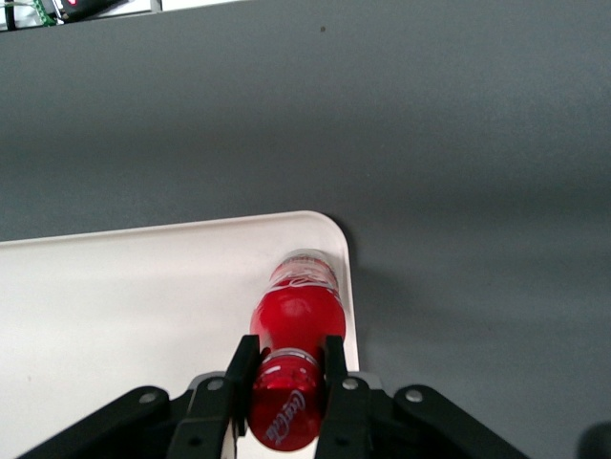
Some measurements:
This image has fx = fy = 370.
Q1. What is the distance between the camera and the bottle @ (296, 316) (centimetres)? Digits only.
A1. 16.8

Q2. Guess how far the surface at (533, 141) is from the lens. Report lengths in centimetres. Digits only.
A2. 29.1

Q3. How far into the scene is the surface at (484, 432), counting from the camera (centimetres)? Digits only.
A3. 8.6

